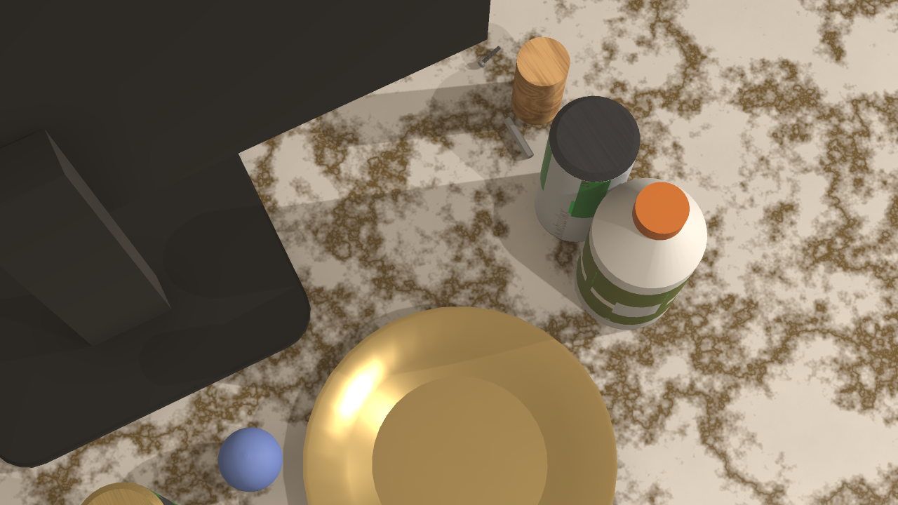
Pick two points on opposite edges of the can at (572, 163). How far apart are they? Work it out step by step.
Actual span ≈ 4.8 cm
Endpoints: (545, 153), (622, 183)
Span in pixels = sqrt((622 - 545)^2 + (183 - 153)^2) = 83 px
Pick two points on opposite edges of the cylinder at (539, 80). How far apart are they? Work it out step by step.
Actual span ≈ 3.3 cm
Endpoints: (514, 76), (565, 85)
Span in pixels = sqrt((565 - 514)^2 + (85 - 76)^2) = 52 px
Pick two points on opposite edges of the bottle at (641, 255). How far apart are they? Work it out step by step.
Actual span ≈ 6.4 cm
Endpoints: (587, 233), (690, 275)
Span in pixels = sqrt((690 - 587)^2 + (275 - 233)^2) = 111 px
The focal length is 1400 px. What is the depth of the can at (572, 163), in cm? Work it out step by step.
Depth = focal length * actual span / span in pixels = 1400 * 4.8 / 83 = 81.0 cm
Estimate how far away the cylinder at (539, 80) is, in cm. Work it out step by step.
Depth = focal length * actual span / span in pixels = 1400 * 3.3 / 52 = 88.8 cm
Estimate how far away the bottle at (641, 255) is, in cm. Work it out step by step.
Depth = focal length * actual span / span in pixels = 1400 * 6.4 / 111 = 80.7 cm
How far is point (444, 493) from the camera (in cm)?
88.2
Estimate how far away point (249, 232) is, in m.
0.921
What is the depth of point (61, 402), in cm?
88.9
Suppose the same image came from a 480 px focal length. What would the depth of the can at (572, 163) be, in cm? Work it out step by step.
Depth = focal length * actual span / span in pixels = 480 * 4.8 / 83 = 27.8 cm
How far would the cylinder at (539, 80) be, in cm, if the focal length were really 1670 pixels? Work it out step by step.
Depth = focal length * actual span / span in pixels = 1670 * 3.3 / 52 = 106.0 cm
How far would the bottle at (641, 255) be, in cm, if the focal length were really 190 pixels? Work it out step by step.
Depth = focal length * actual span / span in pixels = 190 * 6.4 / 111 = 11.0 cm
